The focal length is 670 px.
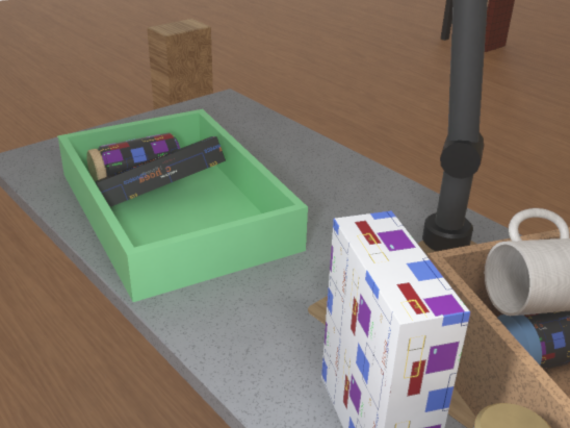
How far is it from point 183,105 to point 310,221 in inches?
20.08

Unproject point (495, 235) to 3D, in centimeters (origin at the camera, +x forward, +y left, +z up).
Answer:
(103.1, -32.1, -3.3)

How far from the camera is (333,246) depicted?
667 millimetres

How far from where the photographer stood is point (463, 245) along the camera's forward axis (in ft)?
3.201

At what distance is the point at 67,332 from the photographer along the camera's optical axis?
1789mm

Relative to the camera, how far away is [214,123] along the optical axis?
46.15 inches

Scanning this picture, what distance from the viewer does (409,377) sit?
0.564 metres

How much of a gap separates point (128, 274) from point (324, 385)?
28.7 centimetres

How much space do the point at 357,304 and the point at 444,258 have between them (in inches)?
7.64

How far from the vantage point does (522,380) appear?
2.086 feet

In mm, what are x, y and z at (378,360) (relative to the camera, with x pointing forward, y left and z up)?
(585, -81, -127)

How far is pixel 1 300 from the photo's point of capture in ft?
6.213

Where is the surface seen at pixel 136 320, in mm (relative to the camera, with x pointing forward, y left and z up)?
(860, 190, -136)

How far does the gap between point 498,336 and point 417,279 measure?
0.145m

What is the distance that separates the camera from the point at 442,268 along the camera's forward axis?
0.753 m

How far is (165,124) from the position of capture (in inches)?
46.77
